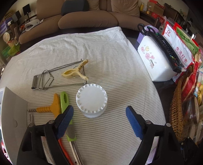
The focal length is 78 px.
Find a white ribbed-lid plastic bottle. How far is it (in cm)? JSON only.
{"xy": [91, 100], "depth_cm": 10.1}
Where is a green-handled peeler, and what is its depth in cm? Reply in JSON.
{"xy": [64, 100], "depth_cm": 17.6}
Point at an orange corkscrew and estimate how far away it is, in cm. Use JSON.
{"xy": [50, 108], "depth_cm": 16.1}
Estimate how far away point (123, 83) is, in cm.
22.3
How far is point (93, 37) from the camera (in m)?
0.325
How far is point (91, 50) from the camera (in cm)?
28.0
